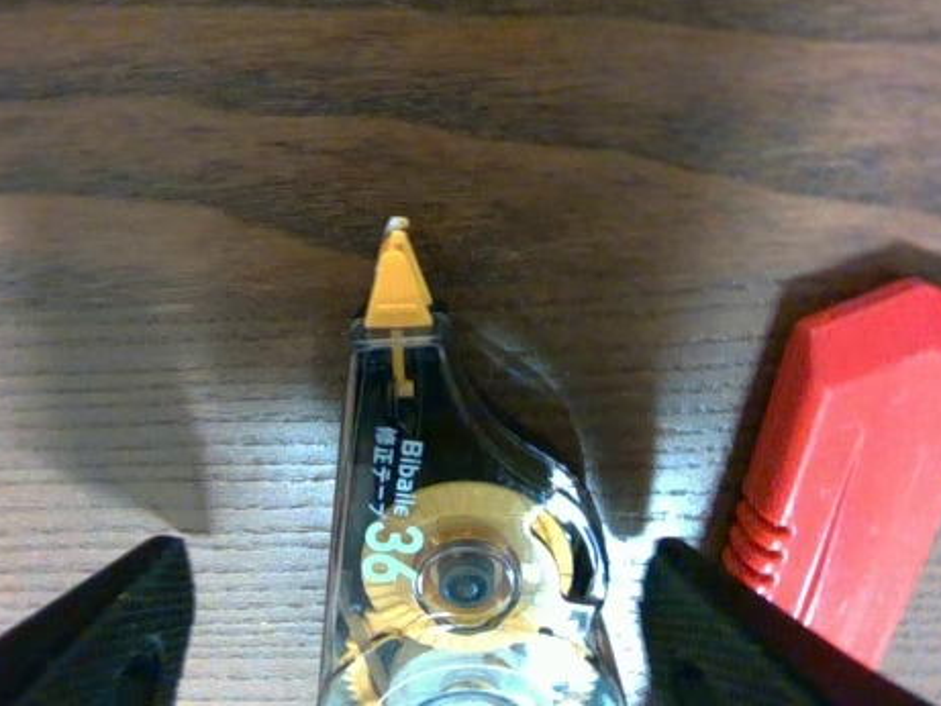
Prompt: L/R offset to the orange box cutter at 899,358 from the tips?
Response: Taken left-right from the claw, the orange box cutter at 899,358 is located 5.9 cm to the right.

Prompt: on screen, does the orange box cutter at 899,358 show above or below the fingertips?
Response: The orange box cutter at 899,358 appears above the fingertips in the image.

